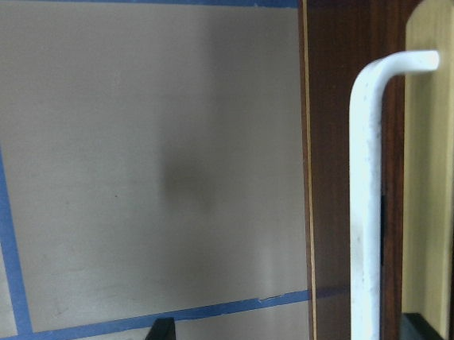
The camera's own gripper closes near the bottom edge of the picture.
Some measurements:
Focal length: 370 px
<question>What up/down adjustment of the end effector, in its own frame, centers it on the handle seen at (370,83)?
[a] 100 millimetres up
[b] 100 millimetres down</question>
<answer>a</answer>
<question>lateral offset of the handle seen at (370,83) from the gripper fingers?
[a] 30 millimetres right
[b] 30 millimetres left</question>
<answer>a</answer>
